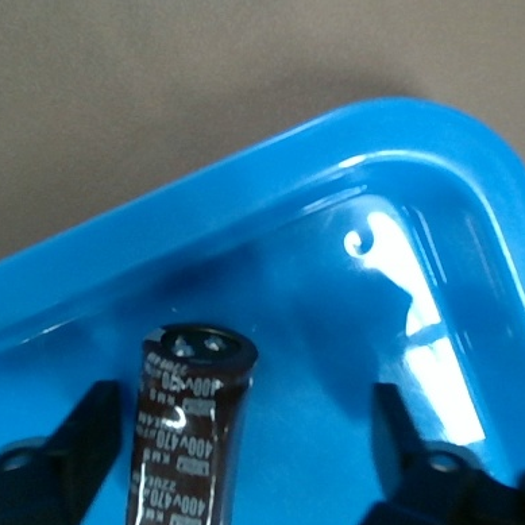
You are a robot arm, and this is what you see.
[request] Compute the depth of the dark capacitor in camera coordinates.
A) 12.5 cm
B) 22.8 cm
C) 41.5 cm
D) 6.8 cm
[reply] A)
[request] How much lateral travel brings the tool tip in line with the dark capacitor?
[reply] 1.1 cm to the left.
